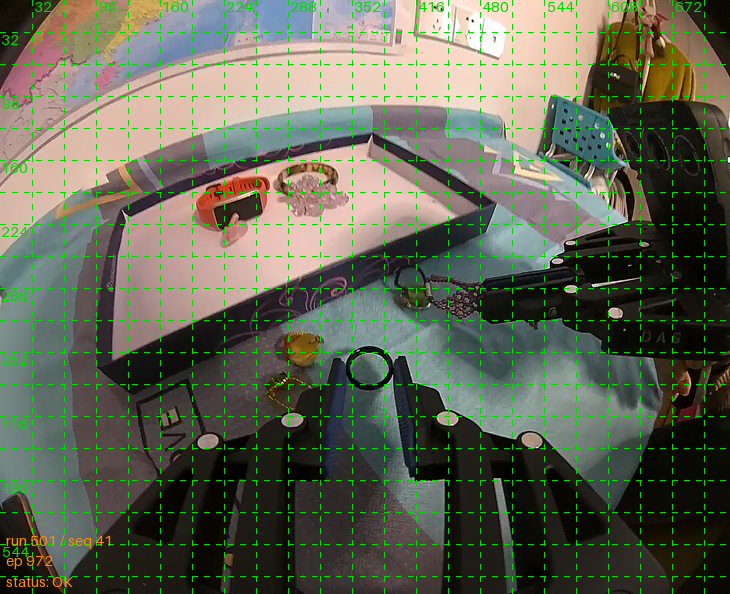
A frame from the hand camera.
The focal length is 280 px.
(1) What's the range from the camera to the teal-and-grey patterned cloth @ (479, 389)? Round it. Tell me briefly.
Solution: That's 14 centimeters.
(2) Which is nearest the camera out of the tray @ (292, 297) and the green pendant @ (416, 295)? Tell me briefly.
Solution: It's the tray.
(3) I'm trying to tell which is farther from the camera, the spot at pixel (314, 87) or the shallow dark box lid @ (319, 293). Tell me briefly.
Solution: The spot at pixel (314, 87) is deeper.
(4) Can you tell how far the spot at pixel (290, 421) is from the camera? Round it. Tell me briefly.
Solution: 8 centimeters.
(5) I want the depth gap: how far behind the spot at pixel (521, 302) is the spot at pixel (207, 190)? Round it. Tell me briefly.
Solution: The spot at pixel (207, 190) sits 9 centimeters further back.
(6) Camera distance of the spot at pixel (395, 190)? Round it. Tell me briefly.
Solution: Roughly 26 centimeters from the viewpoint.
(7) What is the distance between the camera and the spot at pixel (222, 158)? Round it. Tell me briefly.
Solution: Close to 30 centimeters.
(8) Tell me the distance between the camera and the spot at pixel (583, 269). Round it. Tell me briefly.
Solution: Looks like 12 centimeters.
